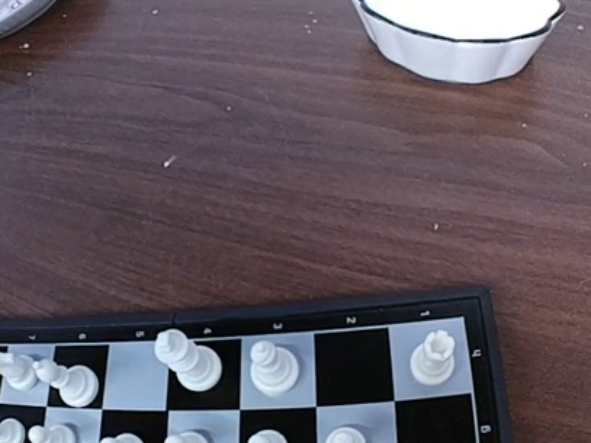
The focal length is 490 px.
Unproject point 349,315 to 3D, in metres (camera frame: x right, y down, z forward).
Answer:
(0.023, 0.040, 0.206)

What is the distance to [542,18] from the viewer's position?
0.26m

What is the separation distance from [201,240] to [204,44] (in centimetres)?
17.0

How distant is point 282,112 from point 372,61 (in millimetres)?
72

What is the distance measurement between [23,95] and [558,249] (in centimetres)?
39.9

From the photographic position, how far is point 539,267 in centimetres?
22.1

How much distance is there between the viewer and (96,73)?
1.158 feet

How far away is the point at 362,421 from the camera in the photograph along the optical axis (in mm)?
182

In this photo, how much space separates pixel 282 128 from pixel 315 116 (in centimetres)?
2.1

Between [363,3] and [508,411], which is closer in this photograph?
[508,411]

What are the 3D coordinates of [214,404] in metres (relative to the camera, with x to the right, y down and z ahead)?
(-0.033, 0.076, 0.193)

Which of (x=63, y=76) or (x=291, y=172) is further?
(x=63, y=76)

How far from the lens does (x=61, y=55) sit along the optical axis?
1.243 feet

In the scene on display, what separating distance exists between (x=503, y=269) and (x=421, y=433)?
0.300 feet

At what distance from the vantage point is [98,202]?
0.28 m

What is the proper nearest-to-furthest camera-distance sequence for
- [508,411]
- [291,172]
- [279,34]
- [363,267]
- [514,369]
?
[508,411] < [514,369] < [363,267] < [291,172] < [279,34]

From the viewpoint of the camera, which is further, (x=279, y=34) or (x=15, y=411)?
(x=279, y=34)

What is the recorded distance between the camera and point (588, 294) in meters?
0.21

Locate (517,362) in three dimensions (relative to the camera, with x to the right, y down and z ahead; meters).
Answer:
(0.101, 0.061, 0.199)

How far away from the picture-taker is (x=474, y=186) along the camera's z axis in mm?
250

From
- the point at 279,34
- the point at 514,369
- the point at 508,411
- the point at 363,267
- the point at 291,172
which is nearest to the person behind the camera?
the point at 508,411

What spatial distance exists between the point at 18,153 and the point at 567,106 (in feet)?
1.24

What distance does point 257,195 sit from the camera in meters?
0.27
